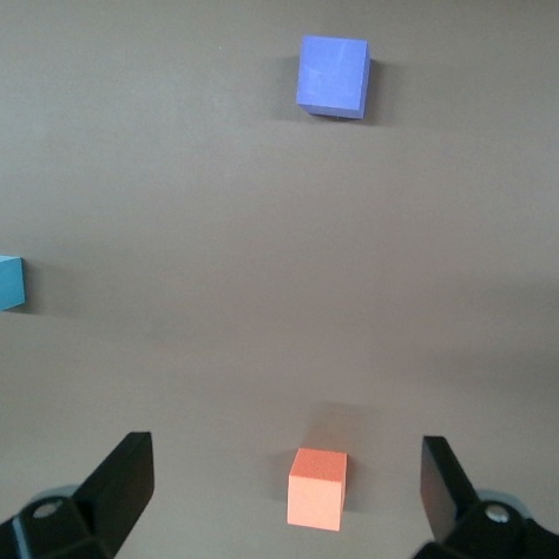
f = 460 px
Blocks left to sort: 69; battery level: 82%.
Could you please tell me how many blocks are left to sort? There are 69 blocks left to sort.
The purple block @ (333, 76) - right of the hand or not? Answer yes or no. Yes
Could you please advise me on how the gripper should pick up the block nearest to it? Please line the fingers up with two opposite sides of the block, then close them gently before lifting it straight up.
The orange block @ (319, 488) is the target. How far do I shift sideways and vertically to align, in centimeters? To point right at the orange block @ (319, 488), I need to shift 1.1 cm right and 21.2 cm down.
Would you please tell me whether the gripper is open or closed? The gripper is open, with a wide gap between its two fingers.
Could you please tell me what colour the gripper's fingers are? The gripper's fingers are black.
